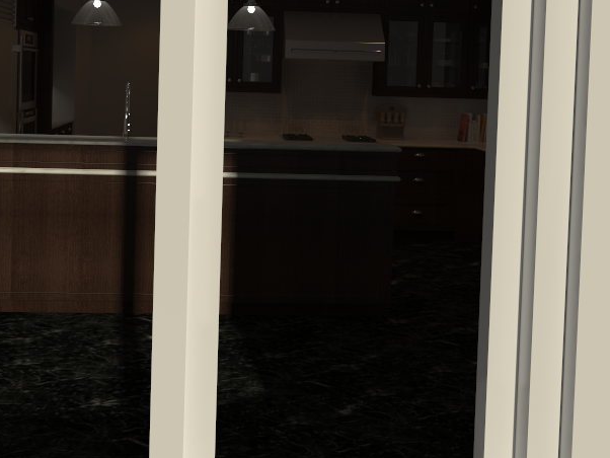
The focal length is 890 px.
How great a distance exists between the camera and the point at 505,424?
1904 millimetres

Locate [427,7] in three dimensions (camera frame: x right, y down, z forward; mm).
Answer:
(1179, -2122, 8464)

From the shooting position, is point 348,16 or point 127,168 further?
point 348,16

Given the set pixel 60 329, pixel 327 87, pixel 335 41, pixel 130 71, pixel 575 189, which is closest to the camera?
pixel 575 189

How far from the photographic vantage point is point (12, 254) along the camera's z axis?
5.48 metres

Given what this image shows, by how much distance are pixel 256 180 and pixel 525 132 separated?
382 cm

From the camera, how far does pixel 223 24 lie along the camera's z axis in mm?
1688

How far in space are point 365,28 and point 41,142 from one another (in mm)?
3887

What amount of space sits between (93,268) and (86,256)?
0.27 ft

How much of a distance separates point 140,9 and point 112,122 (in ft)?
5.20

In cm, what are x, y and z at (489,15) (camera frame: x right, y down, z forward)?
(179, -206, 854)

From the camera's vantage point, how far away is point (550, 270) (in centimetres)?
179

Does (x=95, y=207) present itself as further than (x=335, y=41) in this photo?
No

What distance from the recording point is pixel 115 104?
474 inches

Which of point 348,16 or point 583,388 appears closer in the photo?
point 583,388

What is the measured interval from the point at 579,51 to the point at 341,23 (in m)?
6.77

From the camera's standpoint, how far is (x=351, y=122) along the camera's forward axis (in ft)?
29.1

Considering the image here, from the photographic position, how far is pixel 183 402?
5.72 ft

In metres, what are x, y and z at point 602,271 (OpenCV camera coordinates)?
(0.57, 0.08, 1.75)

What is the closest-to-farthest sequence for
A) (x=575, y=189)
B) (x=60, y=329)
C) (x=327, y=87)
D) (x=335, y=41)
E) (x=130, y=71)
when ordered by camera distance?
(x=575, y=189), (x=60, y=329), (x=335, y=41), (x=327, y=87), (x=130, y=71)

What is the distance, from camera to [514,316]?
1.87 metres

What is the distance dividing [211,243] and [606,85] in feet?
2.67

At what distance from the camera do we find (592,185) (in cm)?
172
